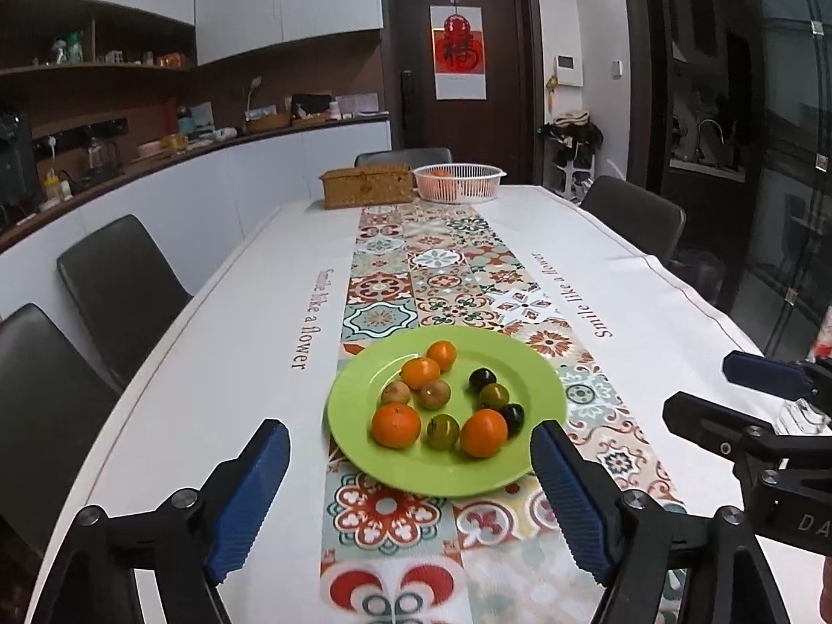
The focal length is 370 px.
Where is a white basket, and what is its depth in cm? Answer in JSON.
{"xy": [466, 184], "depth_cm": 95.8}
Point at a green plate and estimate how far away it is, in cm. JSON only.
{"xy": [425, 470], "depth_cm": 27.3}
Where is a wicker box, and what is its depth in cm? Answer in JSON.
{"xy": [378, 184], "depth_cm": 97.5}
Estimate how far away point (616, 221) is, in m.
0.764
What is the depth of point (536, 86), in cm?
186.6
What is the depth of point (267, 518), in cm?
25.1
